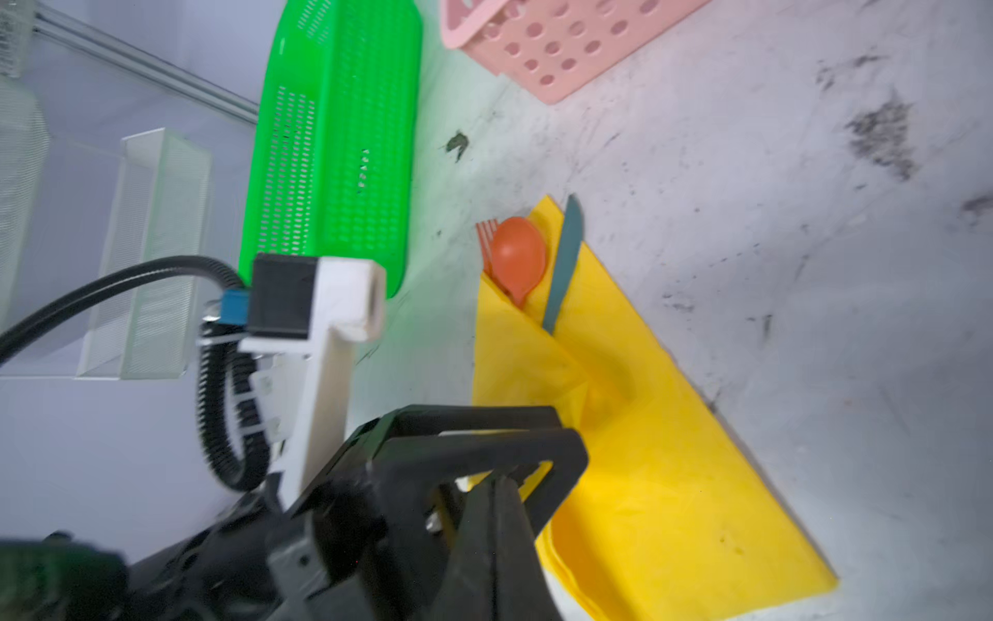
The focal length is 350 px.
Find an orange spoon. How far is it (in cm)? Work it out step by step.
Pixel: (518, 244)
Edge pixels: (492, 262), (545, 262)
Apparent size = 545 − 492 = 53 px
Actual size ≈ 3.4 cm
Distance = focal length × actual size / apparent size = 350 × 3.4 / 53 = 22.5 cm
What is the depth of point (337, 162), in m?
0.269
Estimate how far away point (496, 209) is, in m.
0.256
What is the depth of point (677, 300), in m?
0.161
